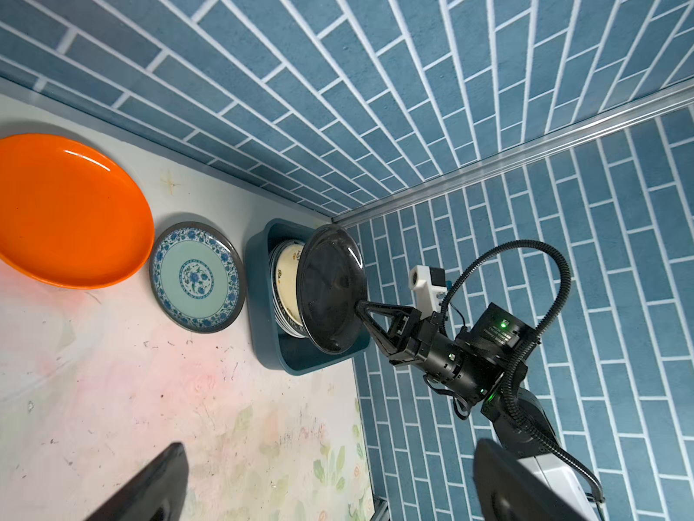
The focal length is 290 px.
Which object lies further away from the lens, pixel (587, 240) or pixel (63, 62)?

Pixel (587, 240).

Which object lies further away from the lens, pixel (82, 137) or pixel (220, 266)?

Pixel (220, 266).

Which object lies further away from the lens, pixel (634, 283) or pixel (181, 32)?

Pixel (634, 283).

how far apart pixel (77, 235) and pixel (82, 137)
Answer in centimeters. A rough figure will do. Don't use digits.

Eleven centimetres.

Work out how far pixel (77, 235) is from the camera's viewpoint. Answer in centimeters. A rough figure will do. Don't use digits.

Thirty centimetres.

